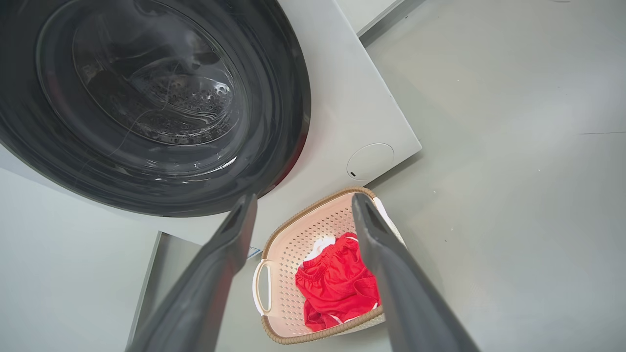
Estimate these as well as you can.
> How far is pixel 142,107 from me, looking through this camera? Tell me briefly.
Its depth is about 428 mm.
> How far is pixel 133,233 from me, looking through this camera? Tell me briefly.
Its depth is about 1086 mm.
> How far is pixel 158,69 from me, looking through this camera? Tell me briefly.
Its depth is about 386 mm.
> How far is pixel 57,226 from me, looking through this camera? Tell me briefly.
Its depth is about 876 mm.
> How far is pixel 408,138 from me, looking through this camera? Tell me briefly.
Its depth is about 522 mm.
